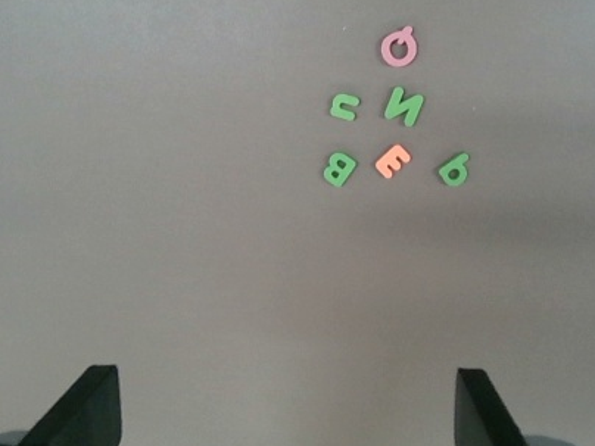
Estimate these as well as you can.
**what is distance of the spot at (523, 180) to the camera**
~0.555 metres.

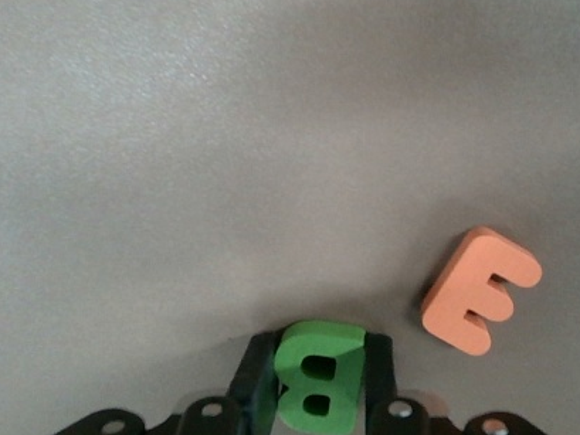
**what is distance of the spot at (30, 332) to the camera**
~0.174 metres.

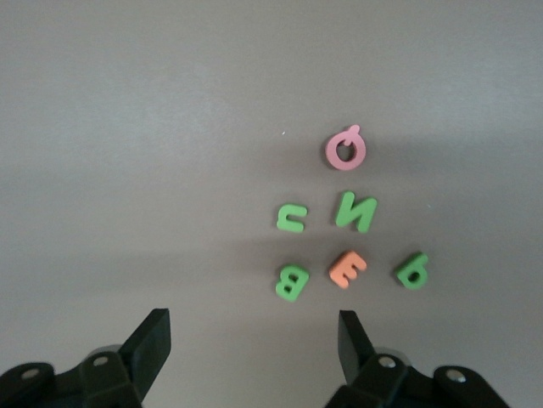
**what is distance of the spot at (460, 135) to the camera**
~0.283 metres.

